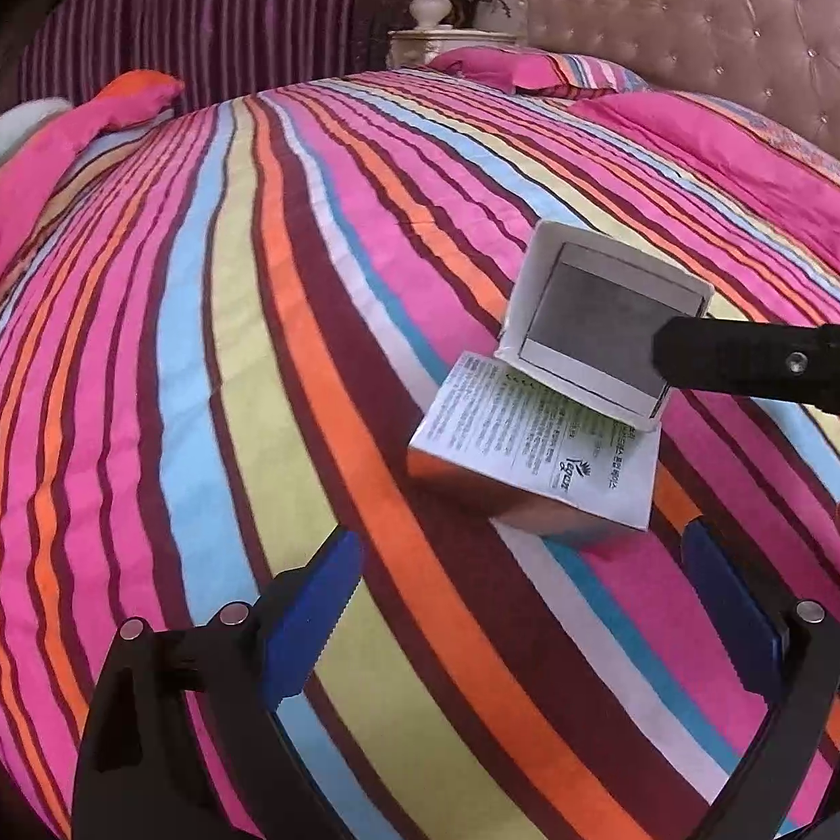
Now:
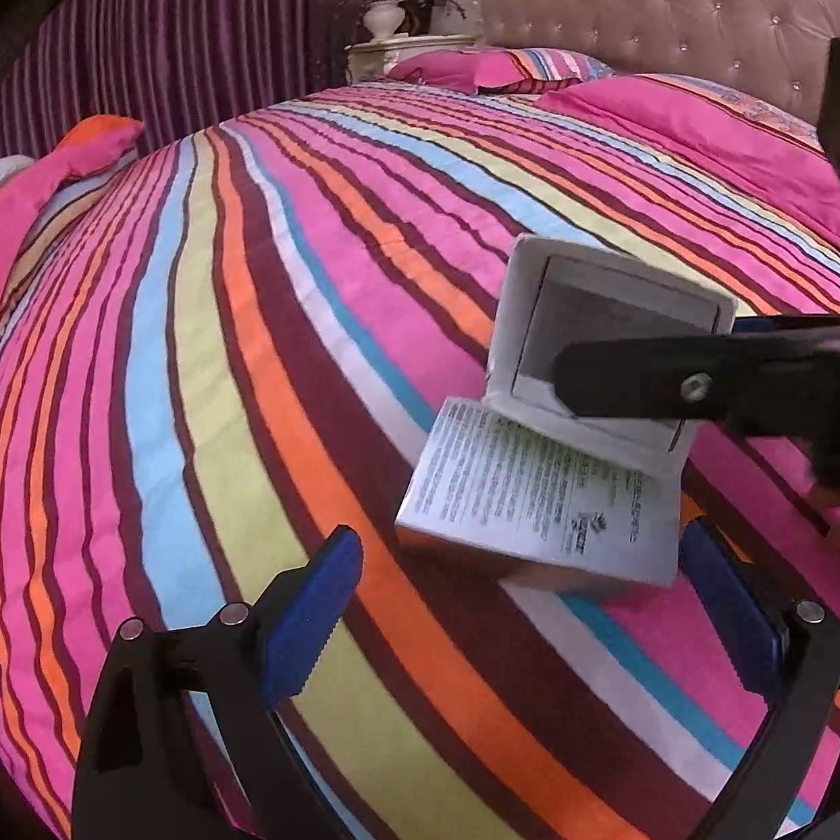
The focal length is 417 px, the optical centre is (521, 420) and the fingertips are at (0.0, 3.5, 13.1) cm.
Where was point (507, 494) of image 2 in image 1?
[507, 433]
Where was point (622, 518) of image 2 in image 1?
[604, 467]
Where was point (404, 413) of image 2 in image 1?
[421, 369]
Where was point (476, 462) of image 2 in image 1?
[483, 405]
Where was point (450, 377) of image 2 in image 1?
[465, 343]
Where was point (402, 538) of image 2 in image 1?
[413, 465]
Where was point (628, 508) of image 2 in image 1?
[610, 460]
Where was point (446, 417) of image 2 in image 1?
[462, 367]
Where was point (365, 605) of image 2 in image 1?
[372, 536]
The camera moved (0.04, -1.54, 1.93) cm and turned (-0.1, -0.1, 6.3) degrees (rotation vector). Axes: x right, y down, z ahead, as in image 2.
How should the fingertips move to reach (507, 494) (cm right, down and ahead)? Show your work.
Same point in image 1: (507, 433)
Lens distortion: small
Without the rotation = (507, 433) rotated by (0.1, 0.1, -6.3) degrees = (509, 434)
Disparity in y = 434 - 494 = -60 px
Pixels from centre = 434 - 420 = 14 px
Depth = (focal length * move down - pixels from centre * move ahead) / disparity = (417 * (-1.54) - 14 * 1.93) / (-60) = (-642.18 - 27.02) / (-60) = -669.2 / (-60) = 11.2 cm
Right of the camera = (x - centre x) * depth / focal length = (507 - 521) * 11.2 / 417 = -0.4 cm
Down from the camera = (y - centre y) * depth / focal length = (494 - 420) * 11.2 / 417 = 2.0 cm
From the fingertips = (right, down, depth) - fingertips = (-0.4, 2.0, 11.2) - (0.0, 3.5, 13.1) = (-0.4, -1.5, -1.9) cm
Between the fingers? no
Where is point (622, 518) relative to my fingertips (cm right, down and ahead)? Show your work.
Same point in image 1: (604, 467)
Lens distortion: small
Without the rotation = (604, 467) rotated by (0.1, 0.1, -6.3) degrees = (609, 457)
Disparity in y = 457 - 518 = -61 px
Pixels from centre = 457 - 420 = 37 px
Depth = (focal length * move down - pixels from centre * move ahead) / disparity = (417 * (-1.54) - 37 * 1.93) / (-61) = (-642.18 - 71.41) / (-61) = -713.59 / (-61) = 11.7 cm
Right of the camera ~ 3.0 cm
Down from the camera ~ 2.9 cm
From the fingertips = (right, down, depth) - fingertips = (3.0, 2.9, 11.7) - (0.0, 3.5, 13.1) = (3.0, -0.6, -1.4) cm
Between the fingers? maybe
